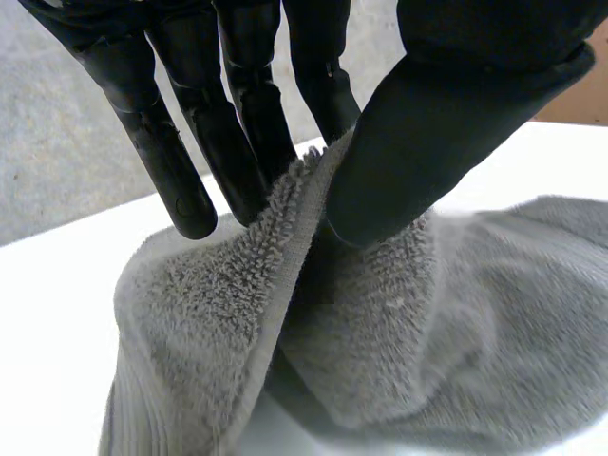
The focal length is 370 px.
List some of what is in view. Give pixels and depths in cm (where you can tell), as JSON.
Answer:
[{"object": "grey towel", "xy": [380, 332]}, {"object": "white tabletop", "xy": [47, 314], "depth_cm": 40.7}]

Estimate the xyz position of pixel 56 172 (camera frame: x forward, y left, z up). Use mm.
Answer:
(623, 418, 99)

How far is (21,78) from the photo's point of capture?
561 mm

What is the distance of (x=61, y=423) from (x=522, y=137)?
0.745 m

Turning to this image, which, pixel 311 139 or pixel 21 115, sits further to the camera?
pixel 311 139

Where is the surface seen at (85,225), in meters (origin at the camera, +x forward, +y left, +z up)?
(0.635, 0.377, 0.009)

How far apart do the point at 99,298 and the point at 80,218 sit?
0.312 metres

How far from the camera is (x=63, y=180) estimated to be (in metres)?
0.631

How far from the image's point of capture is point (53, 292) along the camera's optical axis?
450mm

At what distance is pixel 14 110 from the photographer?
569 mm

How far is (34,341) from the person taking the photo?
0.368m

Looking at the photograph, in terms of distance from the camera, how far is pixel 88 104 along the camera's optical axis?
0.619 meters

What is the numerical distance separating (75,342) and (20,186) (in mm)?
390

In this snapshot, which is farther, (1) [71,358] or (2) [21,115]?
(2) [21,115]

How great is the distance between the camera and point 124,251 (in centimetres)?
52.3

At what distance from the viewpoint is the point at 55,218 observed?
642mm

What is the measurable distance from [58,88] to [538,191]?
71.6 cm

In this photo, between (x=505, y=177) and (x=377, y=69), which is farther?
(x=377, y=69)
